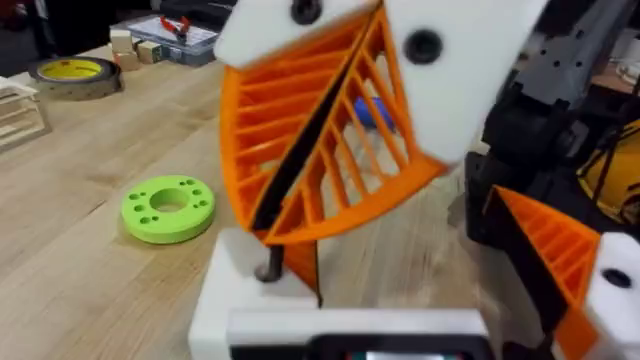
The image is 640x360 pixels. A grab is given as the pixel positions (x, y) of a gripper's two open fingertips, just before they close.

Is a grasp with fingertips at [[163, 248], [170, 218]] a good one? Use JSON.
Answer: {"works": true}

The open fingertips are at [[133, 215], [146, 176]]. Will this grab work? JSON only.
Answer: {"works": false, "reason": "finger_hits_object"}

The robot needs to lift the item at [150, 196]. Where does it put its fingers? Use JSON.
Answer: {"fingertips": [[119, 202], [173, 210]]}

